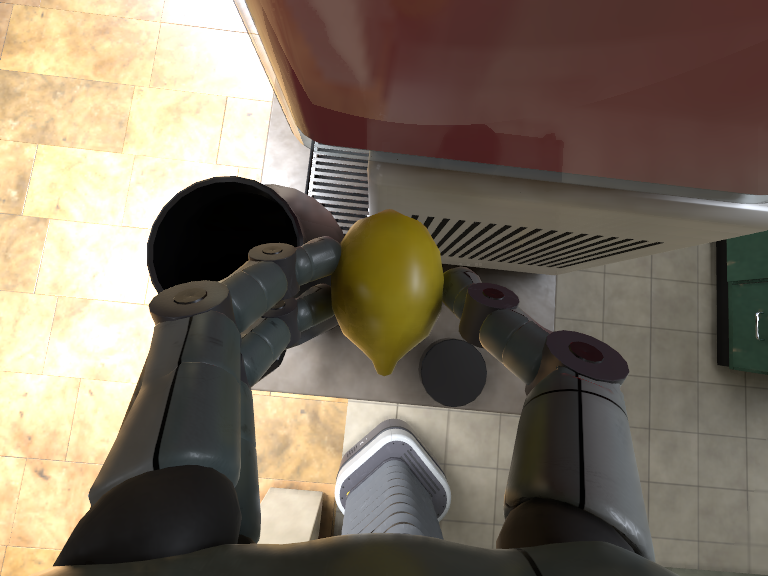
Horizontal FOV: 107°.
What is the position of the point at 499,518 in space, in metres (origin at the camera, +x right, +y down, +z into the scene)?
(0.654, 1.305, 1.621)

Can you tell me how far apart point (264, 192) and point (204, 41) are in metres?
2.45

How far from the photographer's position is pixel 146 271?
167.6 centimetres

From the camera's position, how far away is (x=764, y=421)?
1.73m

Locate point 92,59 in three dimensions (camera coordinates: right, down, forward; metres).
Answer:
(-1.813, -1.421, 1.781)

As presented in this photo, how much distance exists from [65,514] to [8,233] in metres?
1.61

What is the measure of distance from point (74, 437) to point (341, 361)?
210.9 centimetres

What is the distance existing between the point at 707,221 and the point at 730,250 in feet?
7.65

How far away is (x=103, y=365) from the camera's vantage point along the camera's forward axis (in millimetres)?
1620

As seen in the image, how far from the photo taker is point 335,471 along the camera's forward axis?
1.61 m

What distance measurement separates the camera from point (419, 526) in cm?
98.1

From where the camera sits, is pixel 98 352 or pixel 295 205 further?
pixel 98 352

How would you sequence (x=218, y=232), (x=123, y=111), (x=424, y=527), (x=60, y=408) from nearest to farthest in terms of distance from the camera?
(x=218, y=232)
(x=424, y=527)
(x=60, y=408)
(x=123, y=111)

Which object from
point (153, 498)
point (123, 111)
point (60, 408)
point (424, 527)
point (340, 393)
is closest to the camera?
point (153, 498)

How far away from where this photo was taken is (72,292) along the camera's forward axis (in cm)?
165.0

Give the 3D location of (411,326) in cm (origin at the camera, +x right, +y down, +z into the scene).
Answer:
(1.0, 1.4, 10.7)

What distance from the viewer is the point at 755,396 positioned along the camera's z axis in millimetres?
1738

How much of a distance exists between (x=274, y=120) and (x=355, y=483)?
59.39 inches

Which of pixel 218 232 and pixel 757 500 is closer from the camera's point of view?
pixel 218 232

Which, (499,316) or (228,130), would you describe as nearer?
(499,316)

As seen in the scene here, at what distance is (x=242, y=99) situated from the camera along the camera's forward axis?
179.3cm

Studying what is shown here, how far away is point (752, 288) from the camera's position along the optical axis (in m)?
1.57

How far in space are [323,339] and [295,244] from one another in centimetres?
15.6
